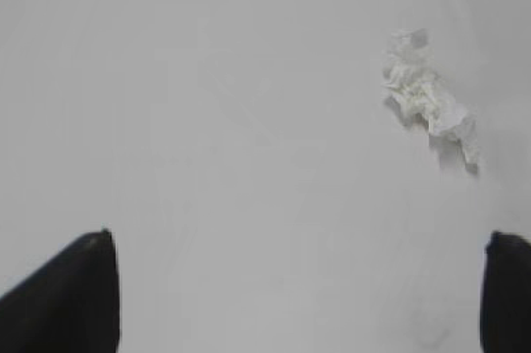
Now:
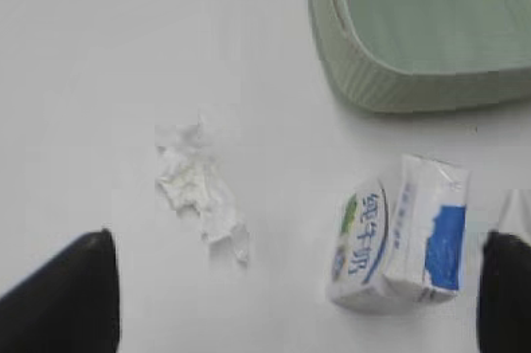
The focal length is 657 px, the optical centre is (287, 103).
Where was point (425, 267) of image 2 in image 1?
out of view
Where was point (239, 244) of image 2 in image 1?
[470, 144]
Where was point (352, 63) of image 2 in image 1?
out of view
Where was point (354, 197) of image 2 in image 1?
out of view
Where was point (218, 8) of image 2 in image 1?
out of view
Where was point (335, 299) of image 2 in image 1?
out of view
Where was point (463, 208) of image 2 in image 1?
out of view
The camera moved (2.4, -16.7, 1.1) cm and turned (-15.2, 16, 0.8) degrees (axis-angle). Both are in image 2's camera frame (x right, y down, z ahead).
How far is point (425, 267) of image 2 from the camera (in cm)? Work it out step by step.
In image 1: out of view, so can't triangulate
Estimated depth: about 31.4 cm
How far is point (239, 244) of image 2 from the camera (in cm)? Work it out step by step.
In image 1: (470, 144)
Lens distortion: small
Corrected for the turn = (470, 144) rotated by (15.2, -16, -0.8) degrees = (282, -33)
Disparity in y = -33 - 244 = -277 px
Pixels from centre = -33 - 103 = -136 px
Depth = (focal length * move down - pixels from centre * move ahead) / disparity = (657 * (-16.7) - (-136) * 1.1) / (-277) = (-10971.9 - (-149.6)) / (-277) = -10822.3 / (-277) = 39.1 cm
